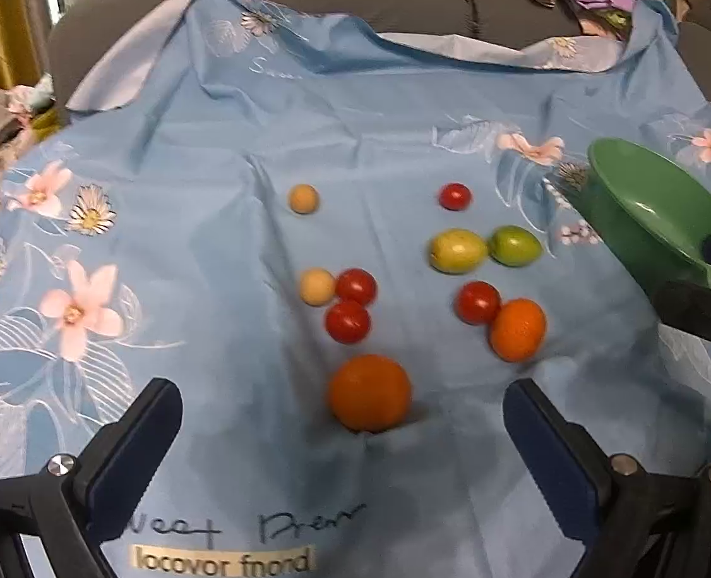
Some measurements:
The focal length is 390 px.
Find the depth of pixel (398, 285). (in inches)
Estimated at 11.3 inches.
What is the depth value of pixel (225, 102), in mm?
Approximately 446 millimeters.
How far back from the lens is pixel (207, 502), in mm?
Approximately 176 millimeters.
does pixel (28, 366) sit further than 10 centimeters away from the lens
yes
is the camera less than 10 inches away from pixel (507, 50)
no
